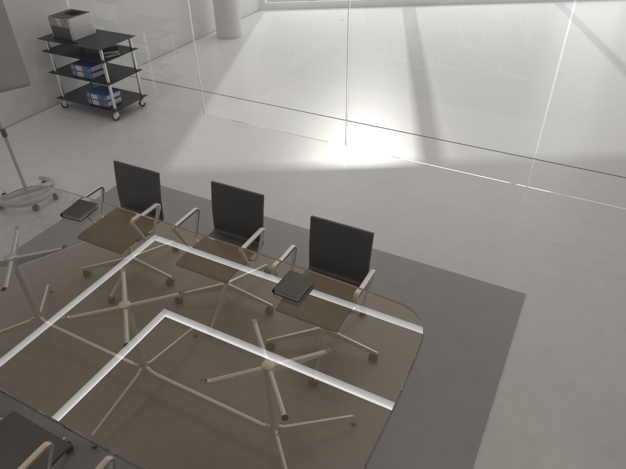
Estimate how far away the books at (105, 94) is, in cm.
647.1
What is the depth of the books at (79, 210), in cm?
359.4
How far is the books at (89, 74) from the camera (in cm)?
638.8
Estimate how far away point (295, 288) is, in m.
2.950
